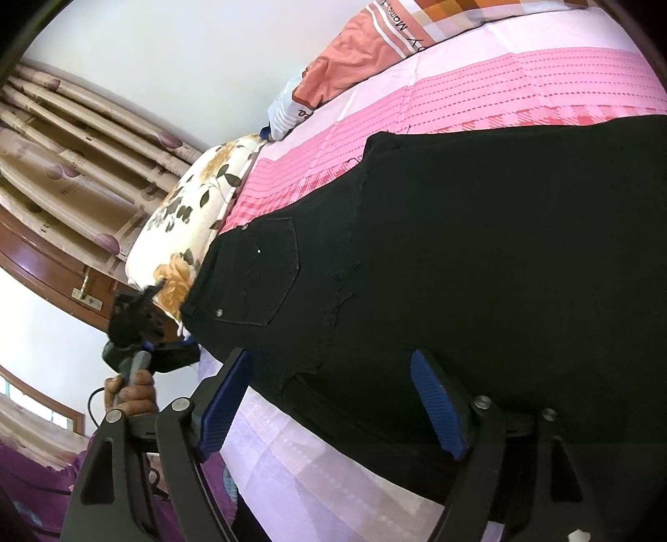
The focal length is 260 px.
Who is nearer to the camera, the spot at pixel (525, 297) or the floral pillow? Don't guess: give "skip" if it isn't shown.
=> The spot at pixel (525, 297) is closer.
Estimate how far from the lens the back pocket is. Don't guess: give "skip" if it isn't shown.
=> Its depth is about 25 cm.
